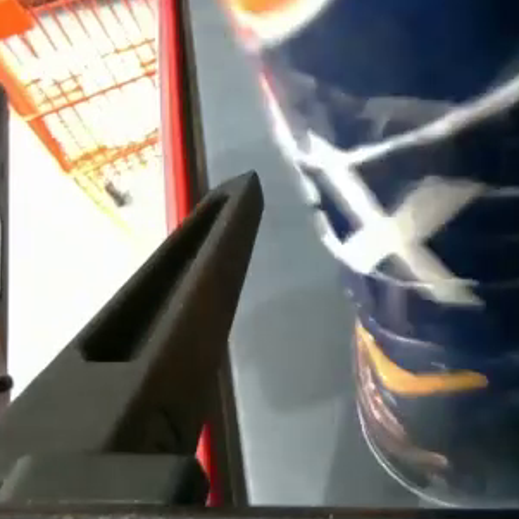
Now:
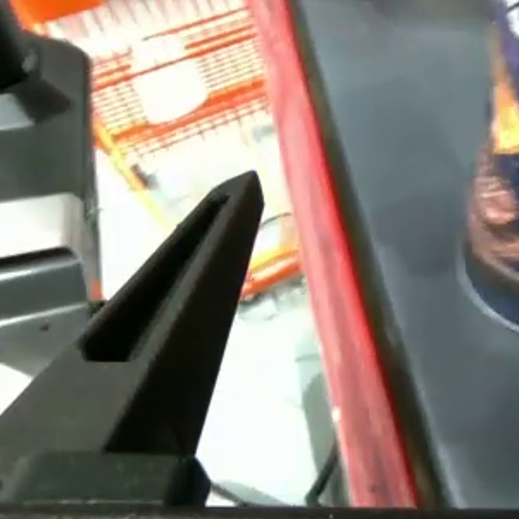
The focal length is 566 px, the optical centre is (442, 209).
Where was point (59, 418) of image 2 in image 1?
on the gripper
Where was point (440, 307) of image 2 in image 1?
[308, 454]
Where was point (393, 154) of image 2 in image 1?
[273, 236]
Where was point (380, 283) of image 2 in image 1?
[235, 421]
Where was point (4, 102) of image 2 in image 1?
out of view
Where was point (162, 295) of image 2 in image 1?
on the gripper
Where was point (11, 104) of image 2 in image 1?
out of view
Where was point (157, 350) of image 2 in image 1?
on the gripper
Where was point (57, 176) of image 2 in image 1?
out of view
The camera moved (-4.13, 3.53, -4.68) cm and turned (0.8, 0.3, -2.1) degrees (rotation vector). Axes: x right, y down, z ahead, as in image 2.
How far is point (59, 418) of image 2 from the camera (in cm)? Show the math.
In image 1: it moves with the camera, so can't triangulate
Depth ≈ 6.7 cm
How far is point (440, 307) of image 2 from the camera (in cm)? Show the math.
In image 1: (308, 454)
Lens distortion: small
Corrected for the turn = (308, 454) rotated by (-0.8, -0.3, 2.1) degrees = (295, 459)
Parallax in y = 459 - 307 = 152 px
Pixels from centre = 459 - 209 = 250 px
Depth = (focal length * move down - pixels from centre * move ahead) / parallax = (566 * 3.53 - 250 * (-4.68)) / 152 = (1997.98 - (-1170)) / 152 = 3167.98 / 152 = 20.8 cm
